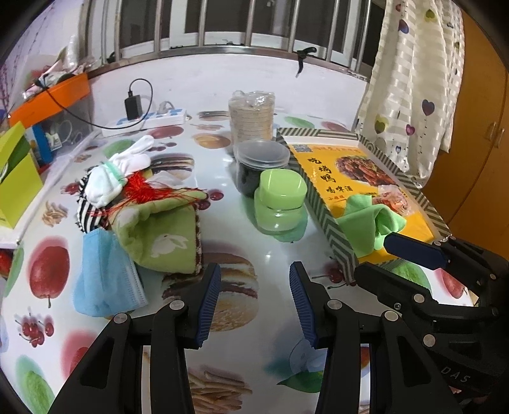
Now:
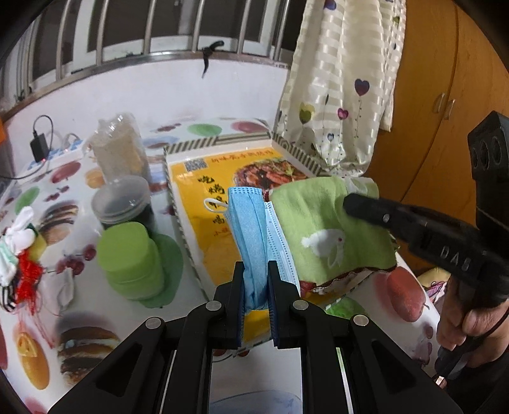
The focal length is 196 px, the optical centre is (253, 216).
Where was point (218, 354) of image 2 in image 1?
[336, 281]
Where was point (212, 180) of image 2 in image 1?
[320, 162]
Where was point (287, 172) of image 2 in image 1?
[372, 169]
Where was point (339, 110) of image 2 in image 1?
[407, 126]
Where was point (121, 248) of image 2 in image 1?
[285, 183]
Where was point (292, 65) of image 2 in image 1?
[370, 79]
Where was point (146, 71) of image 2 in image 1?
[245, 61]
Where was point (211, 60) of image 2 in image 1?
[304, 63]
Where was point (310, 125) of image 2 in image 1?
[382, 136]
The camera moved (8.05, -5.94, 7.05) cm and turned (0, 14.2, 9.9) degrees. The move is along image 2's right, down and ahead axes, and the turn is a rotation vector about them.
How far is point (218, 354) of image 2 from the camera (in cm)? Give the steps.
In image 1: (336, 281)
Lens distortion: too large to triangulate
Depth ≈ 13.5 cm
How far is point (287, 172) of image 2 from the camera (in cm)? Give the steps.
In image 1: (372, 169)
Lens distortion: too large to triangulate
Depth ≈ 33.3 cm
